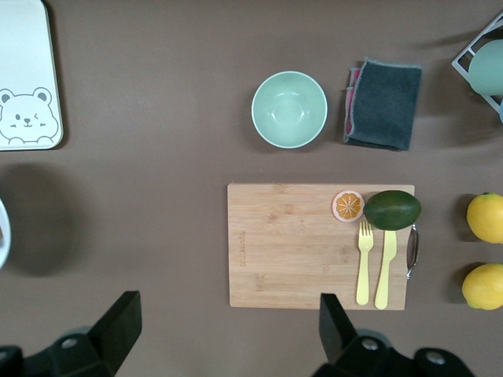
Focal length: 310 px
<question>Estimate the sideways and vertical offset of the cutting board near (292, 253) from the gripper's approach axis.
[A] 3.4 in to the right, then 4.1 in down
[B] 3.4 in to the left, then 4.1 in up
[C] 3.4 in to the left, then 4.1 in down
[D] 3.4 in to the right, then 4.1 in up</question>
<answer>A</answer>
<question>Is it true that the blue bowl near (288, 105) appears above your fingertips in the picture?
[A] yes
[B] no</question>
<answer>A</answer>
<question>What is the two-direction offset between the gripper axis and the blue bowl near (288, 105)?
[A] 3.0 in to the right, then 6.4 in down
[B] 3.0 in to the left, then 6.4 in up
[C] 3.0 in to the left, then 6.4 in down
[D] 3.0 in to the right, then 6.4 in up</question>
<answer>D</answer>
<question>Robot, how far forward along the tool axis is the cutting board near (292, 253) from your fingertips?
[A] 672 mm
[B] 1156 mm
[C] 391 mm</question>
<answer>C</answer>
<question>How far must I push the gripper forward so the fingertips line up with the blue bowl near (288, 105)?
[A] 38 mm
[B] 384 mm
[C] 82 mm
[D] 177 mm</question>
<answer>B</answer>
